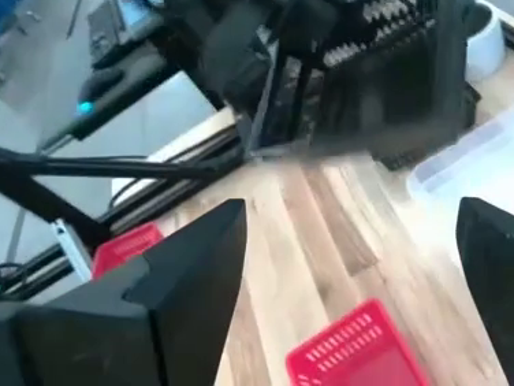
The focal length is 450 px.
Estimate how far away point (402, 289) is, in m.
0.50
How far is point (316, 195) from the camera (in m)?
0.65
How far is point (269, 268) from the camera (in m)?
0.60
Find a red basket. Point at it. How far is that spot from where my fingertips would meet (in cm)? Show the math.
Where the fingertips would meet: at (354, 218), depth ≈ 10.9 cm
Red basket: at (131, 242), depth ≈ 71.4 cm
Ahead = object depth − fingertip depth = 71.4 − 10.9 = 60.5 cm
Right of the fingertips ≈ -30.0 cm
Down from the fingertips ≈ 14.2 cm
Distance = √(ahead² + right² + down²) = √(60.5² + (-30.0)² + 14.2²) = 69.0 cm
